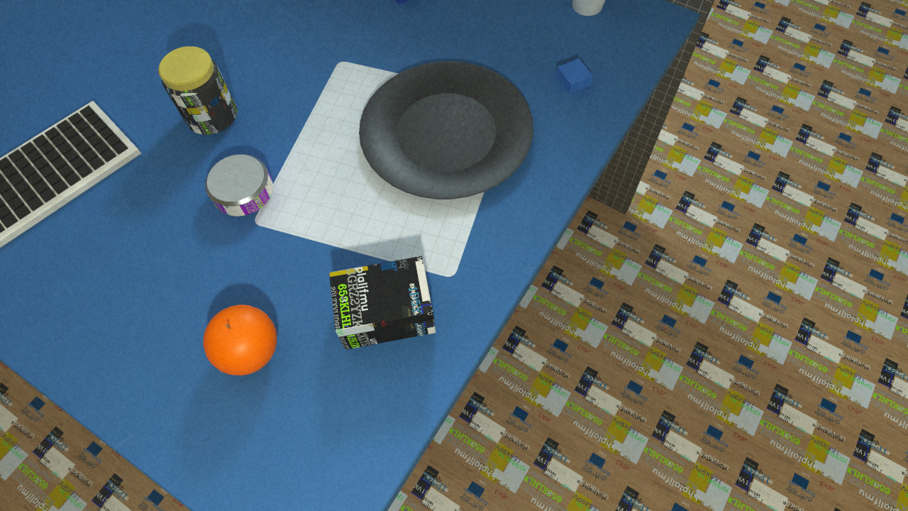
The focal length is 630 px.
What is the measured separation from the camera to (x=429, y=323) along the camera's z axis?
0.75 meters

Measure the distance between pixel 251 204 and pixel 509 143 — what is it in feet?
1.20

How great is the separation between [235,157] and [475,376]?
738mm

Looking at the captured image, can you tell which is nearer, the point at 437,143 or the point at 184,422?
the point at 184,422

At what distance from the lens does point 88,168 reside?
891 mm

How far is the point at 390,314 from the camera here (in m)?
0.72

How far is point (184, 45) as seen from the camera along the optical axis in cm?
102.2

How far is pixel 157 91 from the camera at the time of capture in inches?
38.50

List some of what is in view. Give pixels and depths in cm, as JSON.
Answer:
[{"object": "box", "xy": [381, 302], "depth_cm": 73.1}, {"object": "block", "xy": [574, 76], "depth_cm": 94.1}]

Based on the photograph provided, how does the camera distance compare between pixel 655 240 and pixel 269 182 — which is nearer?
pixel 269 182

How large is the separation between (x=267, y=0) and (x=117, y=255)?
19.80 inches

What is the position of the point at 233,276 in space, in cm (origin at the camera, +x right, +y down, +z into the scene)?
(-28.9, 2.7, 82.5)

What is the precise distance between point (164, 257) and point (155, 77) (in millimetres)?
329

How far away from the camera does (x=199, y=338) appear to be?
0.79m

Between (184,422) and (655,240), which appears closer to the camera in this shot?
(184,422)

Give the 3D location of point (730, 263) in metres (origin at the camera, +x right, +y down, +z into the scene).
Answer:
(0.654, 0.019, 1.496)

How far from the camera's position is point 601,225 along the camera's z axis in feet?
5.10

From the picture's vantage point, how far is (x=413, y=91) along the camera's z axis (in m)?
0.95
